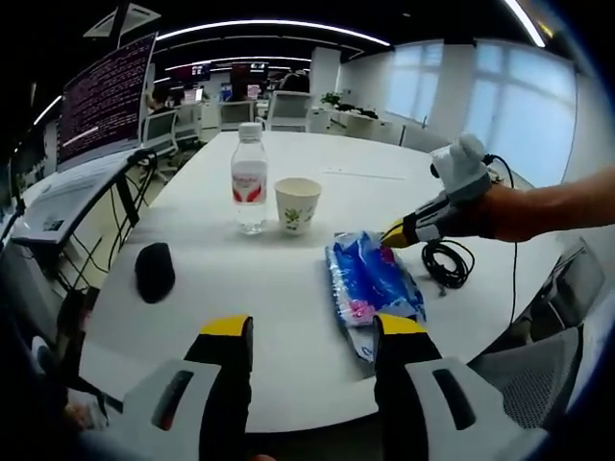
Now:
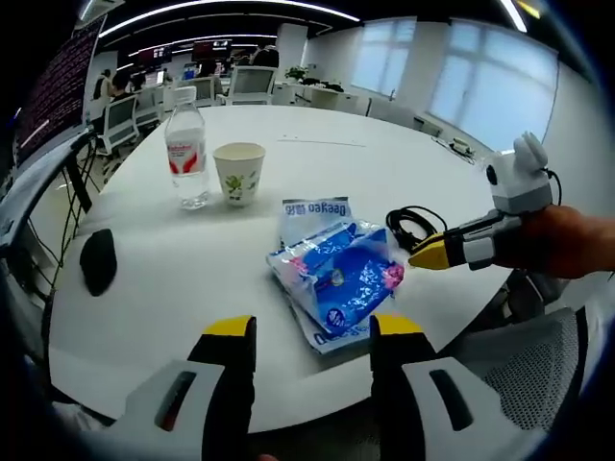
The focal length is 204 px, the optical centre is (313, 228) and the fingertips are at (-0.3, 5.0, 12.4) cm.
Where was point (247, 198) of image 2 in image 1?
[302, 229]
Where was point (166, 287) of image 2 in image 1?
[226, 303]
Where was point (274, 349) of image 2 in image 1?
[321, 362]
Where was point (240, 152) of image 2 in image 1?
[300, 188]
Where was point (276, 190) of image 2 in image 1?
[326, 222]
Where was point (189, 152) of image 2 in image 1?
[255, 184]
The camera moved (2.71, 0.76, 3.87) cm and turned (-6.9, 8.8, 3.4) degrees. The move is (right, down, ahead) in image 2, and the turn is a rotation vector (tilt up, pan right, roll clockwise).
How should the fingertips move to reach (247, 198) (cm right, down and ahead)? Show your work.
In image 1: (302, 229)
Lens distortion: too large to triangulate
Depth by eye ≈ 28.4 cm
Right of the camera ≈ -9.6 cm
Down from the camera ≈ -4.4 cm
From the fingertips = (right, down, depth) - fingertips = (-9.6, -4.4, 28.4) - (-0.3, 5.0, 12.4) = (-9.3, -9.4, 16.0) cm
If I closed now, would that point be between the fingertips? no
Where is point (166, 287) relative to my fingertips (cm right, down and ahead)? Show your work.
In image 1: (226, 303)
Lens distortion: too large to triangulate
Depth by eye ≈ 17.3 cm
Right of the camera ≈ -16.0 cm
Down from the camera ≈ 6.4 cm
From the fingertips = (right, down, depth) - fingertips = (-16.0, 6.4, 17.3) - (-0.3, 5.0, 12.4) = (-15.7, 1.4, 4.9) cm
If I closed now, would that point be between the fingertips? no
